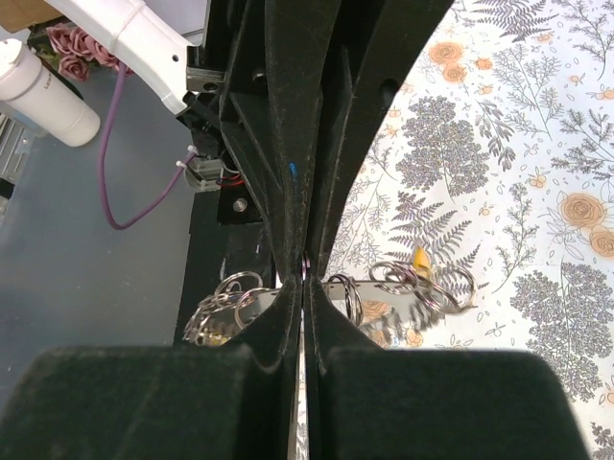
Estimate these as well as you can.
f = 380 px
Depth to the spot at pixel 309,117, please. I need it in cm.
The camera is 12.2 cm from the spot at pixel 309,117.
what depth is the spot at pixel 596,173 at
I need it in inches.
Estimated at 15.8 in.
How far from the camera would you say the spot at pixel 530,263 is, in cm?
Depth: 38.2 cm.
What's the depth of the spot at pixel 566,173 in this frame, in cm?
Roughly 40.9 cm.
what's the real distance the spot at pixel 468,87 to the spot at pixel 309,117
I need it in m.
~0.449 m
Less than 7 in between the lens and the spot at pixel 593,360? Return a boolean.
false
